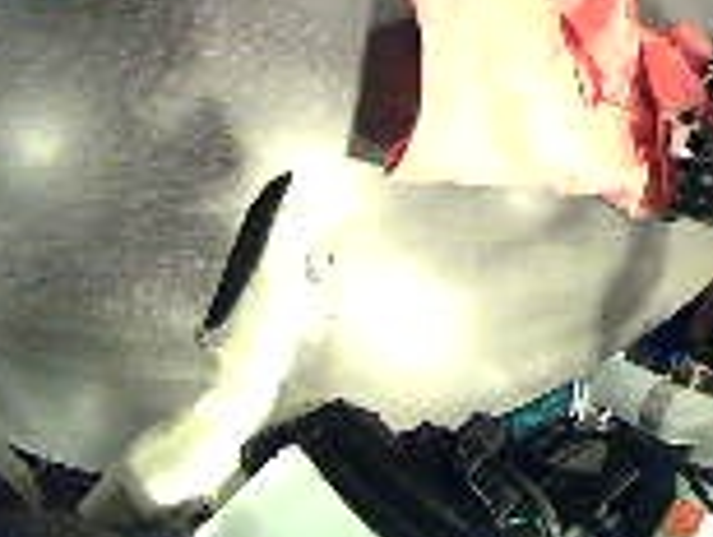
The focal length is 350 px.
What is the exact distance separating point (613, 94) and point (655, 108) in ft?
0.249

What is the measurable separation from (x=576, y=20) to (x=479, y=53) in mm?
119

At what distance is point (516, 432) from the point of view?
51.4cm

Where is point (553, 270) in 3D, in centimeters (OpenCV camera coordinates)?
(18.5, 1.0, 30.6)

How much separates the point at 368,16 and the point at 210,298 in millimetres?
196

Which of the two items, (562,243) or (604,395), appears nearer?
(562,243)

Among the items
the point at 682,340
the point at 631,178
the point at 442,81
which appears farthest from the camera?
the point at 682,340

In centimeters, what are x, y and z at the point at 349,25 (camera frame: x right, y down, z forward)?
(-1.4, -14.2, 18.3)

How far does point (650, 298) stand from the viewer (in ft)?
1.317

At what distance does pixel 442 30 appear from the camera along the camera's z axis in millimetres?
140

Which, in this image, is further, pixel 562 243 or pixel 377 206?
pixel 562 243

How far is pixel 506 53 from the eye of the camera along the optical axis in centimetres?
16.6

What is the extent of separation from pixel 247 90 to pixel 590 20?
248mm

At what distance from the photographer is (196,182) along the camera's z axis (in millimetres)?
198

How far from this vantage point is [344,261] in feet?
0.788

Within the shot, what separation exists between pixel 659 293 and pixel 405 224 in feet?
1.512

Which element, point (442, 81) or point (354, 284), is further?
point (354, 284)

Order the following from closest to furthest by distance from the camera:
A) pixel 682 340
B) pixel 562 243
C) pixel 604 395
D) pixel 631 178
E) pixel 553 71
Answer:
pixel 553 71 < pixel 631 178 < pixel 562 243 < pixel 604 395 < pixel 682 340

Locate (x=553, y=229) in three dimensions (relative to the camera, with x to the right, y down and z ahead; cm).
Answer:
(17.8, -3.0, 28.7)

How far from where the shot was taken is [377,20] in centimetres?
18.6

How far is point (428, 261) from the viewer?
0.848 ft

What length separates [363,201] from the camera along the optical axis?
22.8cm

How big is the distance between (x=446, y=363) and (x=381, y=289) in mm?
98
